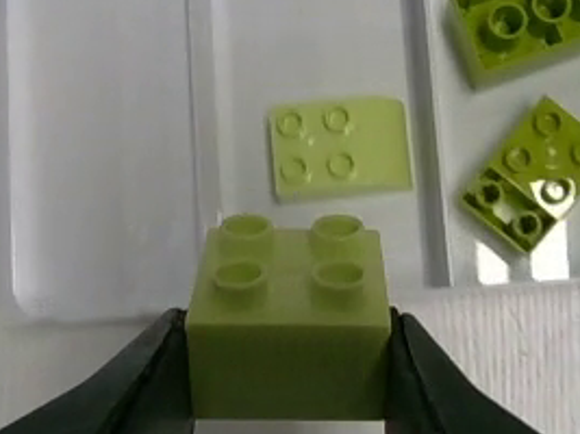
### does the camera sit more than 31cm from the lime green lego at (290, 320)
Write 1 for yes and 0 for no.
0

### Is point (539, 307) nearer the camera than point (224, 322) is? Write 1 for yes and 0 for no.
0

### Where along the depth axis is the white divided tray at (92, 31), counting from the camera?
33.1cm.

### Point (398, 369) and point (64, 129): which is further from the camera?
Point (64, 129).

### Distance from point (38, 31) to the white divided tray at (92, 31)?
2.2cm.

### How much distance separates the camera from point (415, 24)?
31.6cm.

